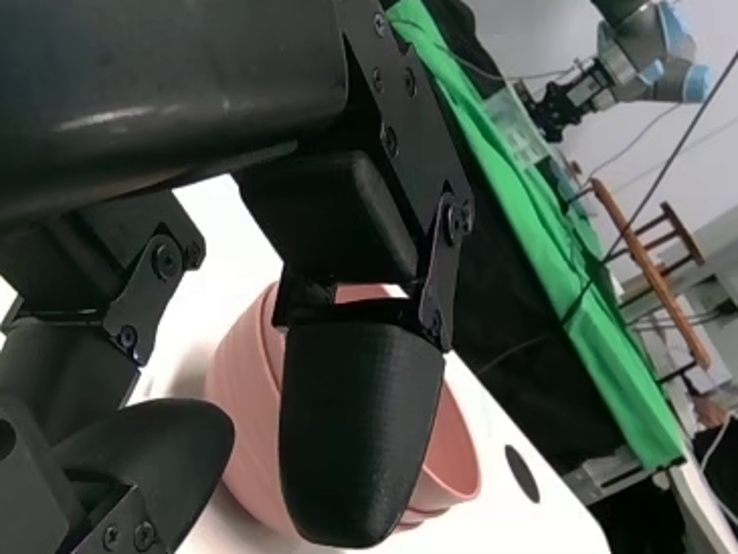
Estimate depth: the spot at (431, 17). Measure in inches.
The depth is 45.9 inches.
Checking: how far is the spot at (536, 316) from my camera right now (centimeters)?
Approximately 110.0 centimeters.
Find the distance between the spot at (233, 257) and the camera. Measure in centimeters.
Approximately 46.3 centimeters.
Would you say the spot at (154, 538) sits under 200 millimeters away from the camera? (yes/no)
Yes
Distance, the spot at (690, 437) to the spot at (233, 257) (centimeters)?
Around 157.8 centimeters.
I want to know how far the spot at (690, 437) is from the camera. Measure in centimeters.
About 177.4 centimeters.
